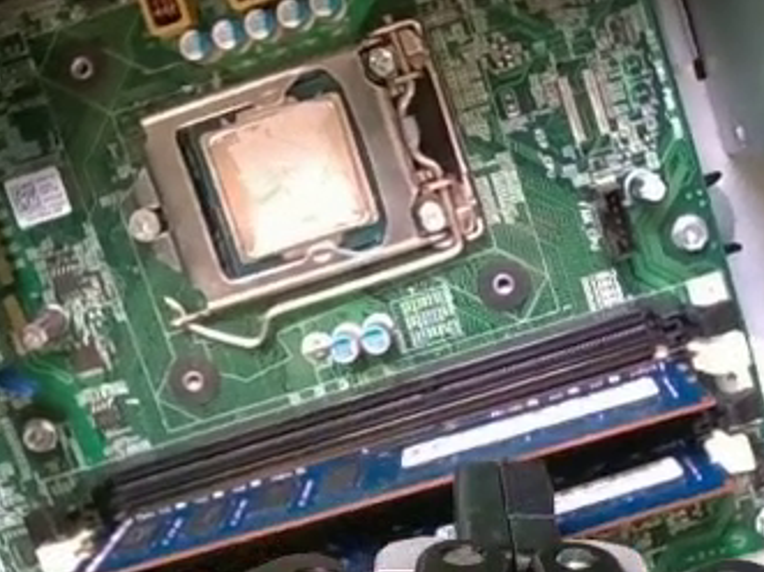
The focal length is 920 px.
### Which way must the processor socket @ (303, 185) move to reach the motherboard @ (181, 91), left or right?
Options: right | left
left

### Is the width of the processor socket greater than 100 millimetres?
Options: No | Yes
No

### Which way, up or down in the image, would the motherboard @ (181, 91) have to slide to end up at the processor socket?
Options: up | down
down

